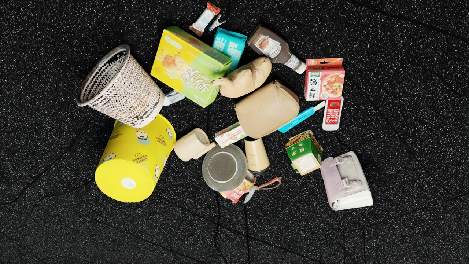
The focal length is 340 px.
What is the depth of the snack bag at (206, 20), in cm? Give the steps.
Opposite edges: (214, 5), (195, 32)
Real span ≈ 9.7 cm
Span in the image = √((214 - 195)² + (32 - 5)²) = 33 px
Depth = focal length × real span / span in the image = 340 × 9.7 / 33 = 99.9 cm
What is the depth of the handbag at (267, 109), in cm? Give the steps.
Opposite edges: (241, 127), (295, 94)
Real span ≈ 20.9 cm
Span in the image = √((295 - 241)² + (127 - 94)²) = 63 px
Depth = focal length × real span / span in the image = 340 × 20.9 / 63 = 112.8 cm
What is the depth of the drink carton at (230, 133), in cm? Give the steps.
Opposite edges: (216, 142), (242, 128)
Real span ≈ 10.5 cm
Span in the image = √((242 - 216)² + (142 - 128)²) = 30 px
Depth = focal length × real span / span in the image = 340 × 10.5 / 30 = 119.0 cm
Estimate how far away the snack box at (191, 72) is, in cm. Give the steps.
Opposite edges: (156, 53), (219, 90)
Real span ≈ 21.9 cm
Span in the image = √((219 - 156)² + (90 - 53)²) = 73 px
Depth = focal length × real span / span in the image = 340 × 21.9 / 73 = 102.0 cm
